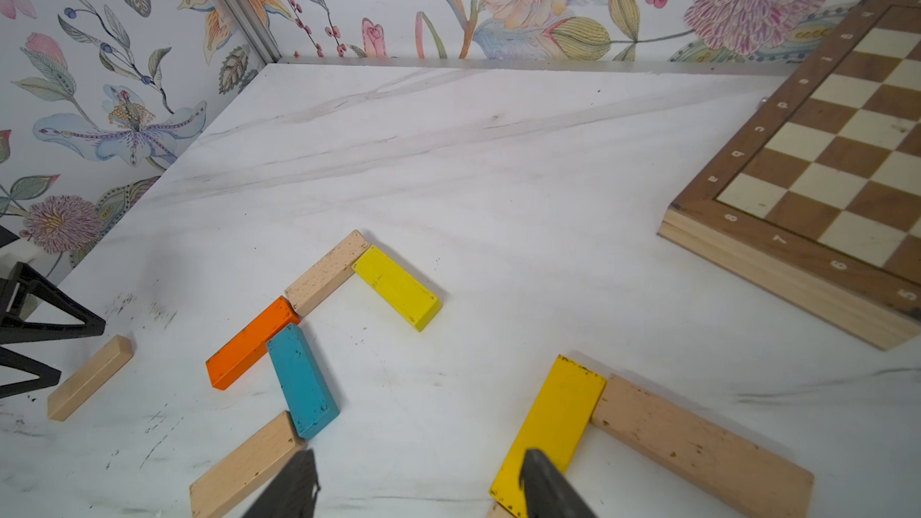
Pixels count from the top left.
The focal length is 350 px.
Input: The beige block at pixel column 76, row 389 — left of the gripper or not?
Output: Yes
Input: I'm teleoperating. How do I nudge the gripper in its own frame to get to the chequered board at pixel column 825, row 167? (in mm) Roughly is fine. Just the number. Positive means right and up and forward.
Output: (+250, +47, +156)
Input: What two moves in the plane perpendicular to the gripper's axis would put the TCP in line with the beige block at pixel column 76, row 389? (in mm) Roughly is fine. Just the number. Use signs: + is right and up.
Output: (-350, -170)
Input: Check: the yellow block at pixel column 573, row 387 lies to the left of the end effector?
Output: No
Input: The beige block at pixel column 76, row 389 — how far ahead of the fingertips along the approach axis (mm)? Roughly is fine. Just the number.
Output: 204
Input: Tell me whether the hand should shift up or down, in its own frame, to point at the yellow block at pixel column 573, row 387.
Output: down
